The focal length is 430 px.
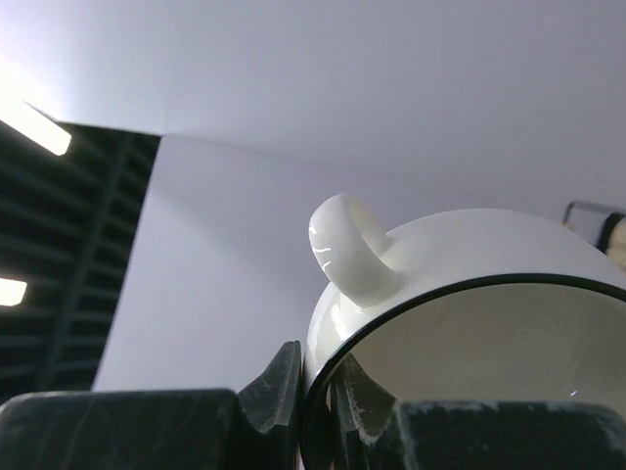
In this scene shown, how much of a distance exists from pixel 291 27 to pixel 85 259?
7.178 ft

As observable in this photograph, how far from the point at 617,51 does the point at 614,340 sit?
365 mm

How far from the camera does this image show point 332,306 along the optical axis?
11.8 centimetres

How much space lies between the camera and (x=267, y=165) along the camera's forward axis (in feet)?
2.895

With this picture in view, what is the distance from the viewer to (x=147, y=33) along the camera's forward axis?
57.7 cm

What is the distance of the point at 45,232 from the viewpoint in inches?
81.57

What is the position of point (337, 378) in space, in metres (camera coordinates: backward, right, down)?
(-0.102, 0.006, 0.035)

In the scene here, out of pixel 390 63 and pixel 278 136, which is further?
pixel 278 136

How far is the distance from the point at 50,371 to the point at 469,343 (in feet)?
8.427

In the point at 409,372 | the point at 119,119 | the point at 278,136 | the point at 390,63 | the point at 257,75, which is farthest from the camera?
the point at 119,119

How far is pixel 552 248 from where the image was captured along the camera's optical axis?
0.110m

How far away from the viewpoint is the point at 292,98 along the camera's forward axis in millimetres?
650

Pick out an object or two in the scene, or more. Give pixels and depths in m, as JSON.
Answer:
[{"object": "mug", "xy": [490, 256], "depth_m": 0.104}]

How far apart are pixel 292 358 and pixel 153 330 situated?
2.601 feet

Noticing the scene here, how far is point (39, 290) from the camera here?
2090mm

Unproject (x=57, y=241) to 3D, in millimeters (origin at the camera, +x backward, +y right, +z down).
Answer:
(-2124, -1270, 32)

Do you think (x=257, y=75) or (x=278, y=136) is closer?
(x=257, y=75)

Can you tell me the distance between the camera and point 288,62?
55.8 cm
